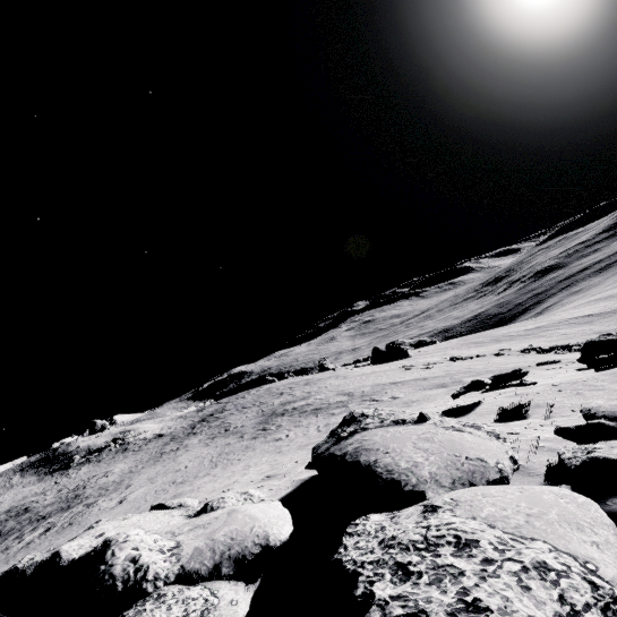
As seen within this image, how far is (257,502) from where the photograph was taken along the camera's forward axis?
2.75 metres

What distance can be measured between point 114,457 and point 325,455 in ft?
180

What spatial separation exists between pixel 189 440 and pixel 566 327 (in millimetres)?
43670

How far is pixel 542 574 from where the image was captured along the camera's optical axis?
1335mm

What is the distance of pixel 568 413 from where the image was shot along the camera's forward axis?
21.1 feet

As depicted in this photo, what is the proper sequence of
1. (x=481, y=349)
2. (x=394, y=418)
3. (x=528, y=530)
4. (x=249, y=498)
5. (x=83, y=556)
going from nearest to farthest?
(x=528, y=530), (x=83, y=556), (x=249, y=498), (x=394, y=418), (x=481, y=349)

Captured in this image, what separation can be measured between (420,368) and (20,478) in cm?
6099

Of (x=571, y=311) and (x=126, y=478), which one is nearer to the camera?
(x=126, y=478)

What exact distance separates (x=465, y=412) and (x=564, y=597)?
7.51 meters

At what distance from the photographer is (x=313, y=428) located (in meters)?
17.2

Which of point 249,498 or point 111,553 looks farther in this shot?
point 249,498

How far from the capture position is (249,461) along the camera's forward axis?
14.7 metres

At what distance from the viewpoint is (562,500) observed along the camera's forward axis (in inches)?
77.5

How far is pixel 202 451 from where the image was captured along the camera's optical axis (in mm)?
24006

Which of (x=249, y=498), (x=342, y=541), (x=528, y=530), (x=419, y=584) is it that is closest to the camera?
(x=419, y=584)

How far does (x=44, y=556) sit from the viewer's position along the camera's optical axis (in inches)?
88.9

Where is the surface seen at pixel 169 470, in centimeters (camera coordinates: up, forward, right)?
(-980, 2136, -832)

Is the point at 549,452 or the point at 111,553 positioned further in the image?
the point at 549,452

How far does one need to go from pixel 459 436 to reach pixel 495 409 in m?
5.39

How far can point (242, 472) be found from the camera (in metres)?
11.8

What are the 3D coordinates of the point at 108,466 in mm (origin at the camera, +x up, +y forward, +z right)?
(-18641, 41517, -23264)

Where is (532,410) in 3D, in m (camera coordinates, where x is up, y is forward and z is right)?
(-2.05, 7.09, 4.43)

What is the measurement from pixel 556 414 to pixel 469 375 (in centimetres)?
1403
